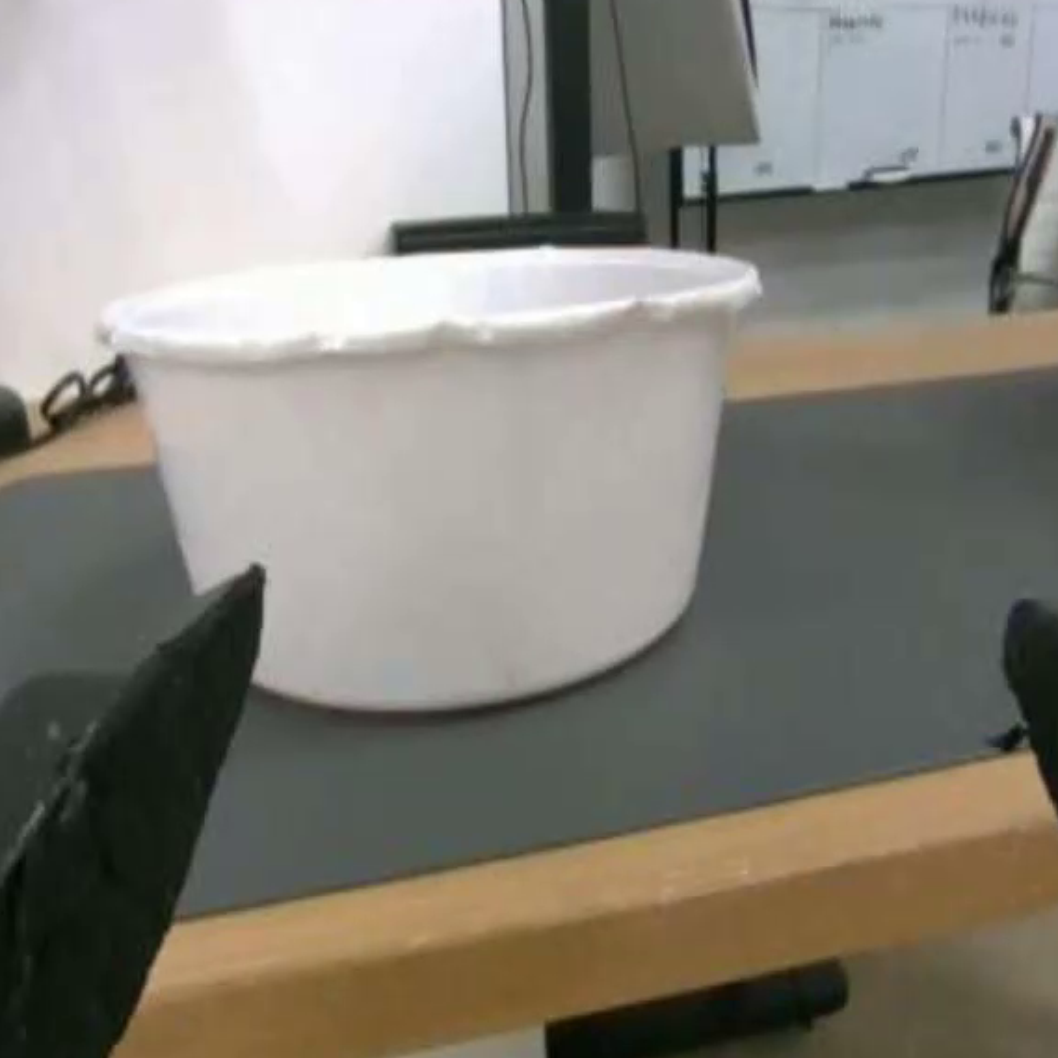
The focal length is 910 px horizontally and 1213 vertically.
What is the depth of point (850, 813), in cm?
24.6
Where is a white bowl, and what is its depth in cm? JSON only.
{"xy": [460, 449], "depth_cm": 25.3}
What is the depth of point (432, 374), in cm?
24.4
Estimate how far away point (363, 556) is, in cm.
26.4
